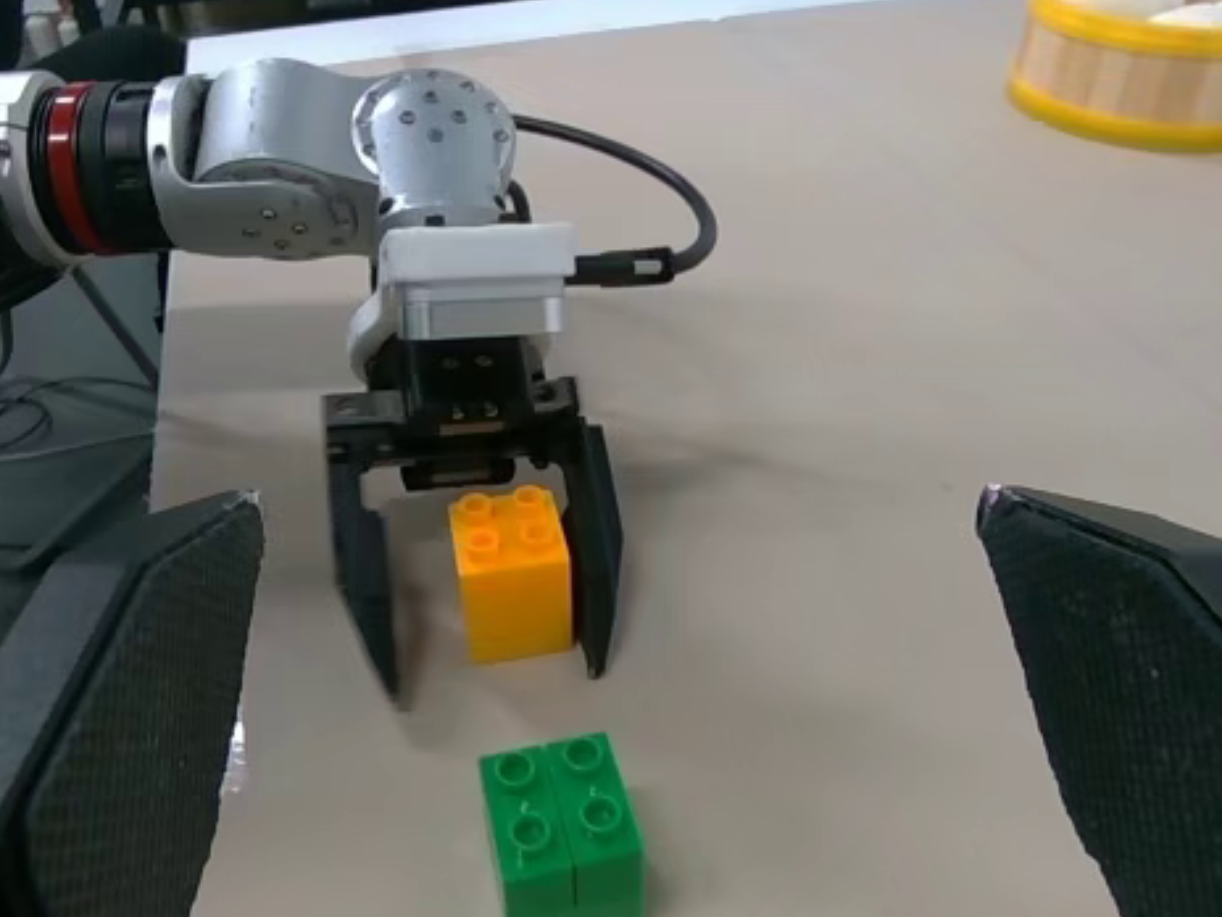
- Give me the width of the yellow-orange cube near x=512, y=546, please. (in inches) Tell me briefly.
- The breadth of the yellow-orange cube near x=512, y=546 is about 1.1 in.
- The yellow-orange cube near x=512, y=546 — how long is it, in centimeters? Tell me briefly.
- The actual length of the yellow-orange cube near x=512, y=546 is close to 4.5 cm.
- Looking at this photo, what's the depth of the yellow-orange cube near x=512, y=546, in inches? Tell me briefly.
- The depth of the yellow-orange cube near x=512, y=546 is 11.1 in.
